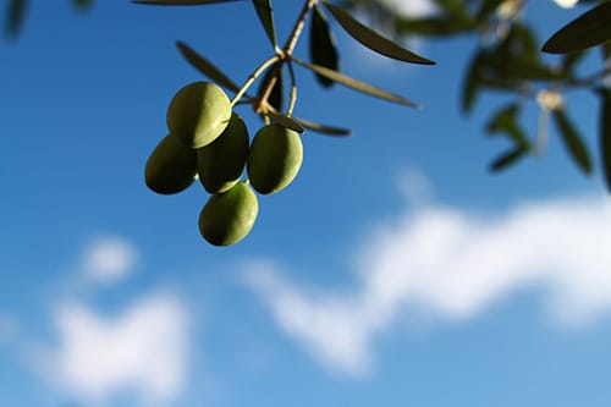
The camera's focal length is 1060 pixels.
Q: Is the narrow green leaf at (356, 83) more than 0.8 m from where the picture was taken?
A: nope
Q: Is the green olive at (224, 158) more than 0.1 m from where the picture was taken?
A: yep
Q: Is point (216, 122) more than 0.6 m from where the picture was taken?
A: nope
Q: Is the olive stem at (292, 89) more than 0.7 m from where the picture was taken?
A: nope
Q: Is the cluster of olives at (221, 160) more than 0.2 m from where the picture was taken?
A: yep
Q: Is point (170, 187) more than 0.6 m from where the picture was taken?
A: nope
